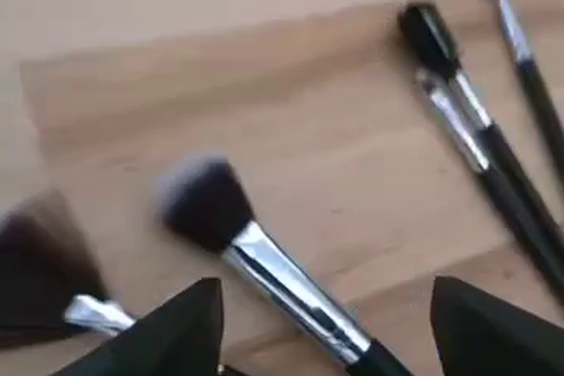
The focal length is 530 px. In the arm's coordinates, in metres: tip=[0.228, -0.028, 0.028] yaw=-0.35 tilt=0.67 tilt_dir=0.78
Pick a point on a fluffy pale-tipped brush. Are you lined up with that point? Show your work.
Fluffy pale-tipped brush: pixel (246, 249)
Where the gripper would land if it went straight down: (273, 316)
Gap right in the image ≈ -0.010 m
Gap up in the image ≈ 0.018 m
Image right, in the arm's axes = (cos(yaw), sin(yaw)) = (cos(-0.35), sin(-0.35)) = (0.939, -0.343)
Image up, in the arm's axes = (-sin(yaw), cos(yaw)) = (0.343, 0.939)
Move = gap right × image right + gap up × image up = -0.010 × (0.939, -0.343) + 0.018 × (0.343, 0.939) = (-0.003, 0.020) m
Goal = tip + move = (0.228, -0.028) + (-0.003, 0.020) = (0.225, -0.008) m
Distance to move = √((-0.003)² + 0.020²) = 0.02022 m
Lined up (within 0.02 m)? 0.02022 ≥ 0.02, so no
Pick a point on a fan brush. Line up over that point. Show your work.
Fan brush: pixel (20, 271)
Where the gripper would land if it went straight down: (273, 316)
Gap right in the image ≈ -0.066 m
Gap up in the image ≈ 0.010 m
Image right, in the arm's axes = (cos(yaw), sin(yaw)) = (cos(-0.35), sin(-0.35)) = (0.939, -0.343)
Image up, in the arm's axes = (-sin(yaw), cos(yaw)) = (0.343, 0.939)
Move = gap right × image right + gap up × image up = -0.066 × (0.939, -0.343) + 0.010 × (0.343, 0.939) = (-0.059, 0.032) m
Goal = tip + move = (0.228, -0.028) + (-0.059, 0.032) = (0.169, 0.004) m
Distance to move = √((-0.059)² + 0.032²) = 0.067 m
Lined up before the move (within 0.02 m)? 0.067 ≥ 0.02, so no
